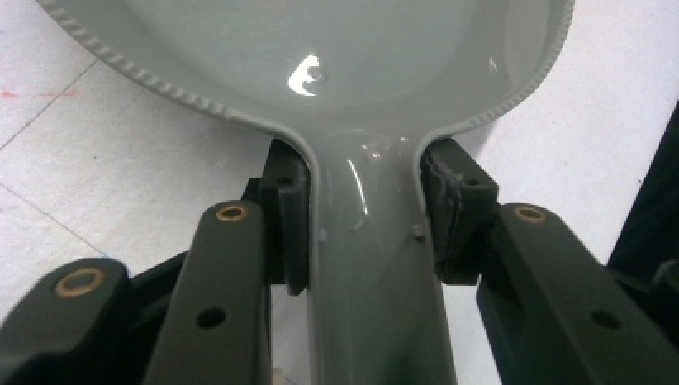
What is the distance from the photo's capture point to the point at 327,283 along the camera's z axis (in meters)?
0.083

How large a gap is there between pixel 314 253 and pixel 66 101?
0.092m

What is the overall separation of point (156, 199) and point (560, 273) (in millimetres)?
109

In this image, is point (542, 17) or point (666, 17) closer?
point (542, 17)

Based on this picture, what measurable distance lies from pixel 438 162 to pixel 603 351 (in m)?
0.050

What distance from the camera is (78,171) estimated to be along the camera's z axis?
10.7 centimetres

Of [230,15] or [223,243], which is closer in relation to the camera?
[223,243]

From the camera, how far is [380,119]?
0.345 feet

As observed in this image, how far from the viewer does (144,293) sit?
0.068 meters

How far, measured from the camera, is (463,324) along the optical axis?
13.1cm

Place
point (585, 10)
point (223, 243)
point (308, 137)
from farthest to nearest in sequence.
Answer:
point (585, 10) → point (308, 137) → point (223, 243)

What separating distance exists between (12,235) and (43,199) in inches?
0.49

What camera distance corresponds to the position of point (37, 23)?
0.111 meters

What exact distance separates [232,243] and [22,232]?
0.077 metres

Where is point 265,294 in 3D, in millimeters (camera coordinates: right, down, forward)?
(-12, 17, 60)

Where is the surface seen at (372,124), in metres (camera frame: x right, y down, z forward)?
(0.009, -0.019, 0.102)

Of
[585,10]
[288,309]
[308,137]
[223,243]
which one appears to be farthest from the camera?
[585,10]

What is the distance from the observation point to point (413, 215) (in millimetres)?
88

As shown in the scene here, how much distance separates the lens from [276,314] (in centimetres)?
11.5

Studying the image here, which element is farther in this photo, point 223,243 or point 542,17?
point 542,17

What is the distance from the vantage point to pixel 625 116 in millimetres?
167

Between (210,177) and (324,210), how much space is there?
4.9 cm

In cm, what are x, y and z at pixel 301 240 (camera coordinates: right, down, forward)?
(-0.9, 1.1, 8.3)
